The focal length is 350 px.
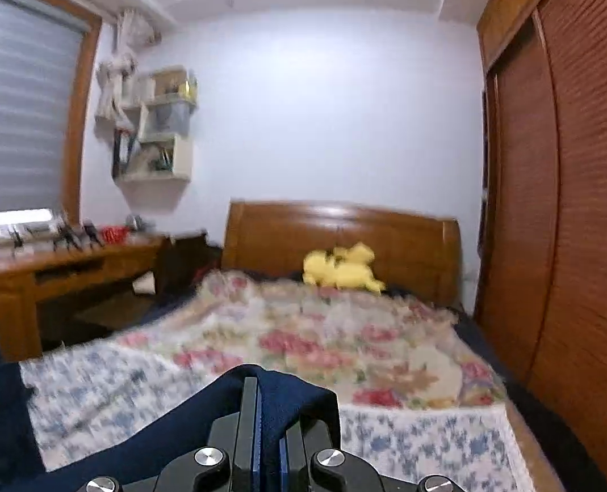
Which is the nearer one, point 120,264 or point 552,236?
point 552,236

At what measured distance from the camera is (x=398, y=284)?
6.513 ft

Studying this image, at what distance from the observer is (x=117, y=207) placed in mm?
2329

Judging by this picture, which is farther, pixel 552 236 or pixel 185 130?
pixel 185 130

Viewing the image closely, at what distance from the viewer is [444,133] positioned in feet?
6.763

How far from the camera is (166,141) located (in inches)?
86.12

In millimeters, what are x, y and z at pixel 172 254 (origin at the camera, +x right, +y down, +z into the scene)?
(-636, 30, 1629)

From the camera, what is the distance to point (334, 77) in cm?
218.2

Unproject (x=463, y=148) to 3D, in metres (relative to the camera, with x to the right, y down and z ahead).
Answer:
(1.031, -0.655, 2.037)

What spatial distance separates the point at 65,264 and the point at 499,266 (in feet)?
6.811

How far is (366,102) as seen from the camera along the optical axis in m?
2.151

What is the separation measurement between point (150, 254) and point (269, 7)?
2.041 metres

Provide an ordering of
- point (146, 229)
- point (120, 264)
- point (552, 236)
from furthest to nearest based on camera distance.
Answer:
point (146, 229)
point (120, 264)
point (552, 236)

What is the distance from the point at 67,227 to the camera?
1714 mm

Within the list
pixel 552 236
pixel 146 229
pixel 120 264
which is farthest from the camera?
pixel 146 229

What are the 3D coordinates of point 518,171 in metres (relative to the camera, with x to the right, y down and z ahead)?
(0.895, -0.340, 1.244)

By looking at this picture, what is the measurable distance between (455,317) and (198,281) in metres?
1.388

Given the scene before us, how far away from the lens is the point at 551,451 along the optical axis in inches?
18.44

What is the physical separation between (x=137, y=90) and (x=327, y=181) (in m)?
1.574

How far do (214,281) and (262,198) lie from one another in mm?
692

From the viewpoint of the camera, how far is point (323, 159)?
2.205m

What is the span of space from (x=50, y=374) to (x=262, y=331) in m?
0.786

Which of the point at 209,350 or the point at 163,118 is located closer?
the point at 209,350
